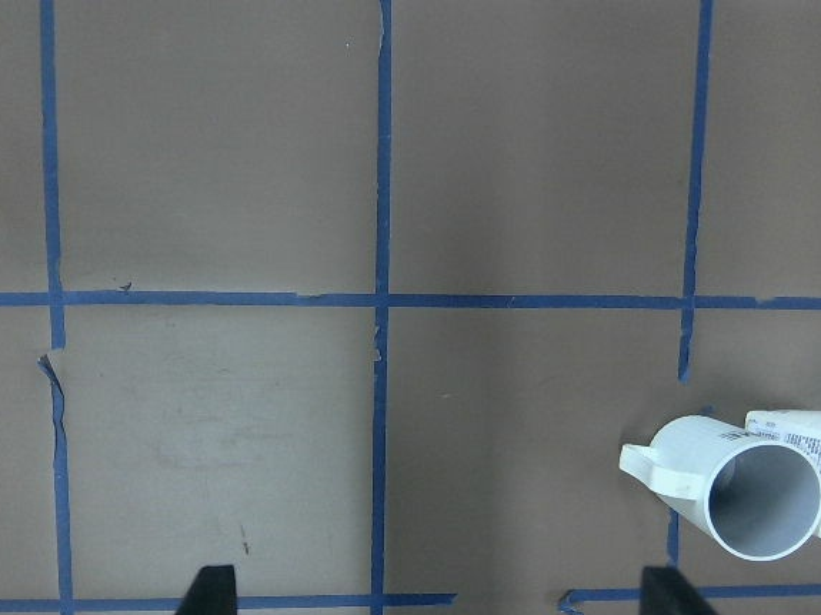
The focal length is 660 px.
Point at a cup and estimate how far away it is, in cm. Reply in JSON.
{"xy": [747, 488], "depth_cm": 50.8}
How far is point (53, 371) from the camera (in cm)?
49.2
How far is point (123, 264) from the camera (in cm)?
48.8
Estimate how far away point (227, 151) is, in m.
0.484
